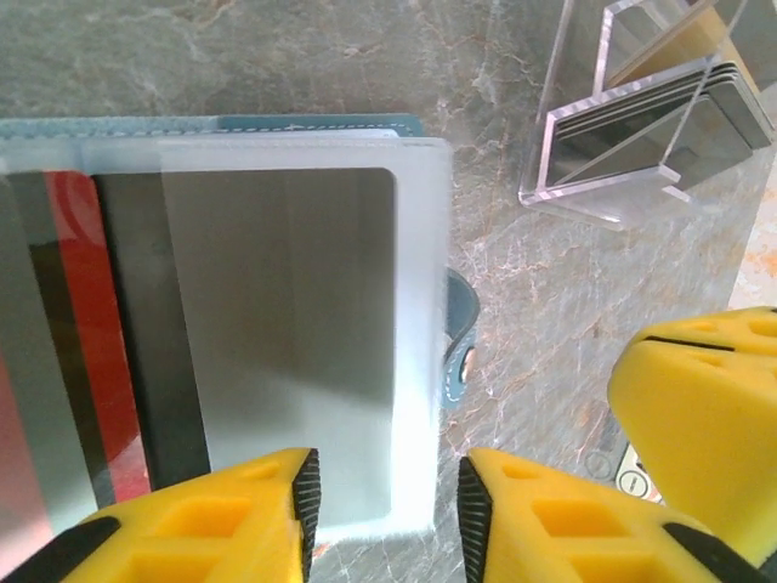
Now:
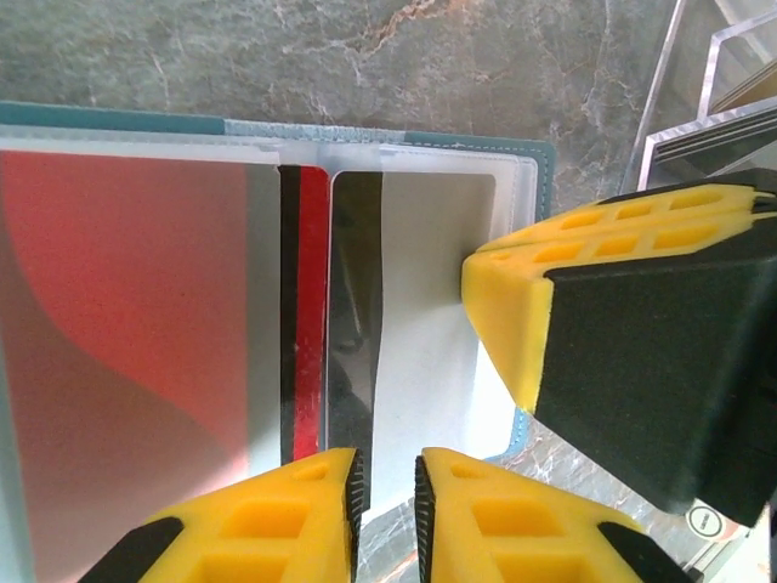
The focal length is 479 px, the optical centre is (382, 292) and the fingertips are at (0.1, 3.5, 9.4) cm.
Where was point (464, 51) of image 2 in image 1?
[326, 22]
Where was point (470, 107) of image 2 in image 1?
[339, 83]
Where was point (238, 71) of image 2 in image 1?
[28, 41]
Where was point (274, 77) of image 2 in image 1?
[80, 49]
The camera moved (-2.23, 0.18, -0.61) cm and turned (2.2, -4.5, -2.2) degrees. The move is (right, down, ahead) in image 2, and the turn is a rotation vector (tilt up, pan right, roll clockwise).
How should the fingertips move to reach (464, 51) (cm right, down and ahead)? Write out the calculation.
Same point in image 1: (326, 22)
Lens distortion: small
Corrected for the turn = (326, 22) rotated by (-2.2, 4.5, 2.2) degrees = (374, 46)
Parallax in x = 374 - 464 = -90 px
Pixels from centre = 374 - 382 = -8 px
Depth = (focal length × move right - pixels from centre × move ahead) / parallax = (479 × (-2.23) - (-8) × (-0.61)) / (-90) = (-1068.17 - 4.88) / (-90) = -1073.05 / (-90) = 11.9 cm
Right of the camera = (x - centre x) × depth / focal length = (464 - 382) × 11.9 / 479 = 2.0 cm
Down from the camera = (y - centre y) × depth / focal length = (51 - 292) × 11.9 / 479 = -6.0 cm
From the fingertips = (right, down, depth) - fingertips = (2.0, -6.0, 11.9) - (0.1, 3.5, 9.4) = (1.9, -9.5, 2.5) cm
Would the fingertips close on that exact spot? no
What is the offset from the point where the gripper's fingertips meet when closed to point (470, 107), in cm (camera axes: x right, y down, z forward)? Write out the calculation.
Same point in image 1: (339, 83)
Lens distortion: small
Corrected for the turn = (339, 83) rotated by (-2.2, 4.5, 2.2) degrees = (385, 104)
Parallax in x = 385 - 470 = -85 px
Pixels from centre = 385 - 382 = 3 px
Depth = (focal length × move right - pixels from centre × move ahead) / parallax = (479 × (-2.23) - 3 × (-0.61)) / (-85) = (-1068.17 - (-1.83)) / (-85) = -1066.34 / (-85) = 12.5 cm
Right of the camera = (x - centre x) × depth / focal length = (470 - 382) × 12.5 / 479 = 2.3 cm
Down from the camera = (y - centre y) × depth / focal length = (107 - 292) × 12.5 / 479 = -4.8 cm
From the fingertips = (right, down, depth) - fingertips = (2.3, -4.8, 12.5) - (0.1, 3.5, 9.4) = (2.2, -8.3, 3.1) cm
Would the fingertips close on that exact spot? no
